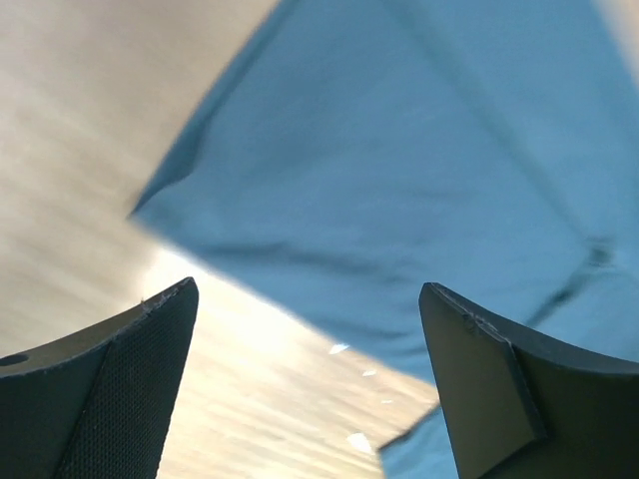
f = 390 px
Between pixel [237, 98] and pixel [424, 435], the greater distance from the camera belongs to pixel [424, 435].
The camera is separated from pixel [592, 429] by 6.1 cm.
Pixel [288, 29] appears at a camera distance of 25.8 cm.
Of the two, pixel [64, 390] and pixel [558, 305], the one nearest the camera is pixel [64, 390].
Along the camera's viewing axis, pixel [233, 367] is 33.0 cm out.
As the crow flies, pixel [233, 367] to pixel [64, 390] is 27.6 cm.
